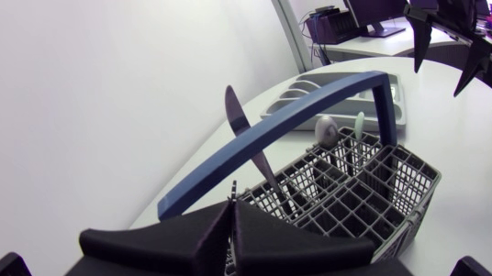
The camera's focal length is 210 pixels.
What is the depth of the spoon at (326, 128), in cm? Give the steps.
Physical size ≈ 3.5 cm
Edges: (326, 115), (326, 146)
Apparent size = 146 - 115 = 31 px
Distance from the camera = focal length · physical size / apparent size = 210 · 3.5 / 31 = 23.7 cm
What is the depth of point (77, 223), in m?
0.365
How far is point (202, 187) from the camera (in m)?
0.122
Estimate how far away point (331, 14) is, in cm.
101.8
